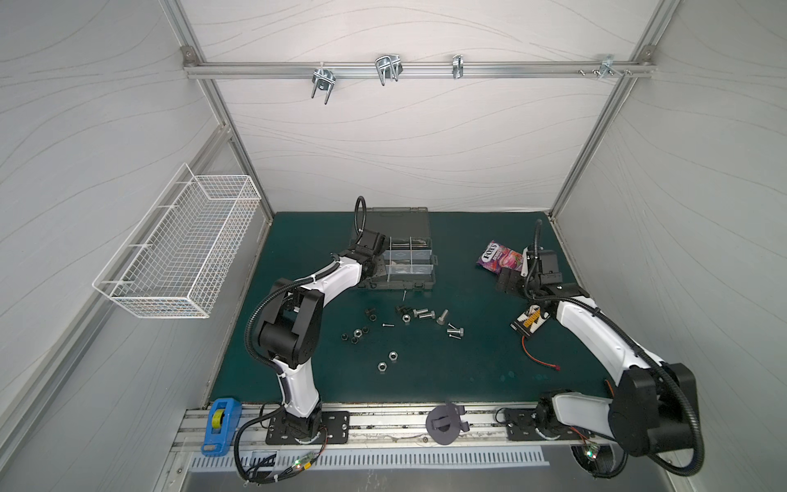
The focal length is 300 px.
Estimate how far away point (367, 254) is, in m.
0.77
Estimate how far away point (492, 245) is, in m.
1.11
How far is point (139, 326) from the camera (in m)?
0.64
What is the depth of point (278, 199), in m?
1.22
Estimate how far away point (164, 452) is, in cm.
71.8
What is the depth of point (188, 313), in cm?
59.8
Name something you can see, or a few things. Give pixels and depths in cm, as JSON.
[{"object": "silver hex bolt pair", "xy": [452, 331], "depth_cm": 91.8}, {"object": "white wire basket", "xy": [179, 259], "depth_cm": 70.3}, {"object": "silver hex bolt upright", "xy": [440, 320], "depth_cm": 92.7}, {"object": "purple Fox's candy bag", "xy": [496, 257], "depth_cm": 106.8}, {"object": "white slotted cable duct", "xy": [208, 462], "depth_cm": 70.6}, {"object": "black screws pile", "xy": [402, 308], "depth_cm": 95.6}]
